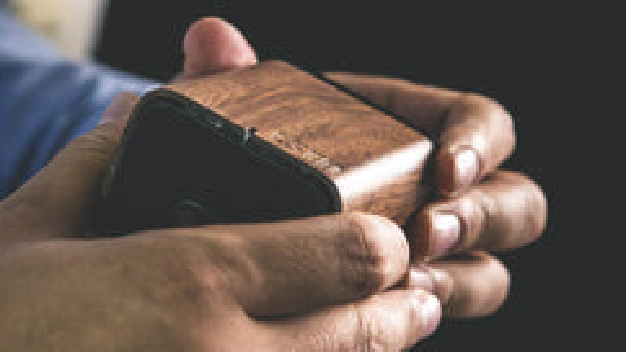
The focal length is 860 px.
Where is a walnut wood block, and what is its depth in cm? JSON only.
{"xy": [324, 133], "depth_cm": 24.7}
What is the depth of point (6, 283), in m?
0.202
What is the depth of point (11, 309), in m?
0.200
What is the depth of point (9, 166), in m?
0.365
